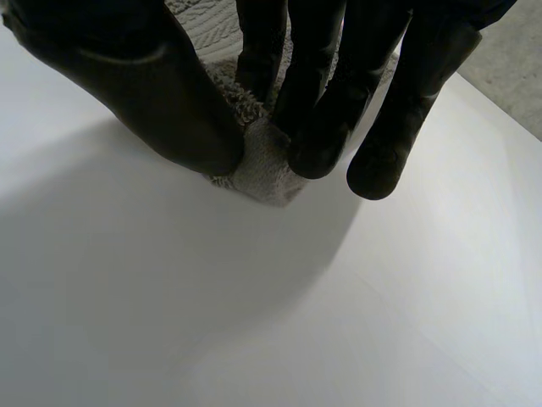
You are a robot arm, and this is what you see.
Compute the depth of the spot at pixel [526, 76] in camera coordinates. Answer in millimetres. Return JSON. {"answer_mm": 500}
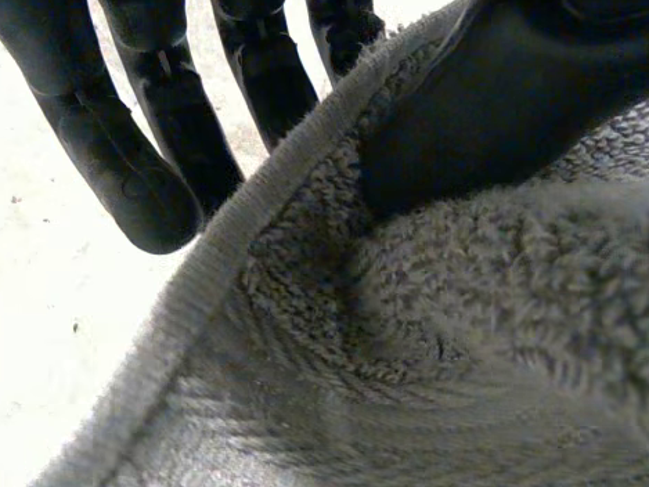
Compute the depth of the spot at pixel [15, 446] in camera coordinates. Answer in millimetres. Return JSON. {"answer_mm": 447}
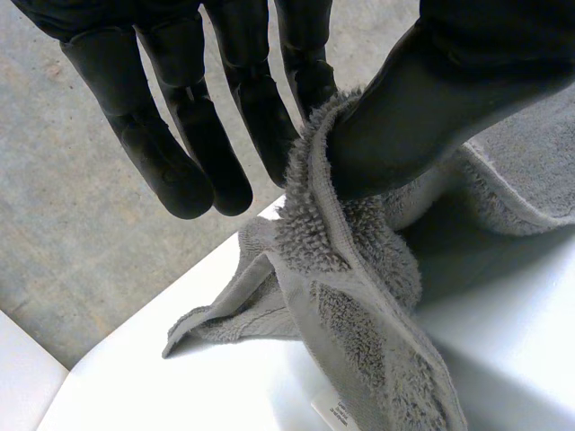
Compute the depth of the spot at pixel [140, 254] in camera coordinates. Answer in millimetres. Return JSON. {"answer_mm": 651}
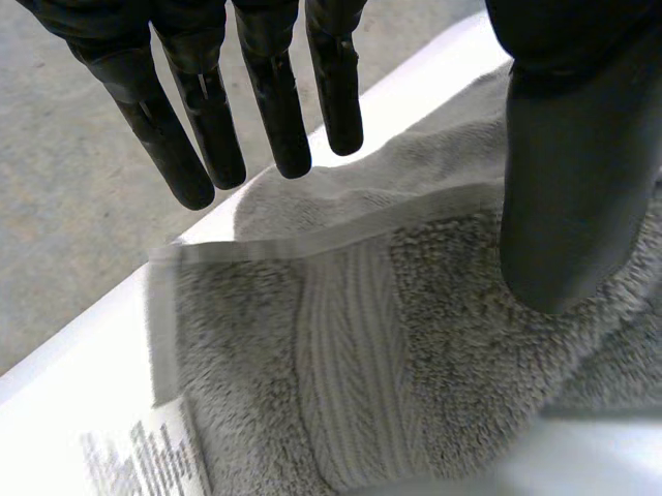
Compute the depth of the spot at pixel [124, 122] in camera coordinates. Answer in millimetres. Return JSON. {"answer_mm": 651}
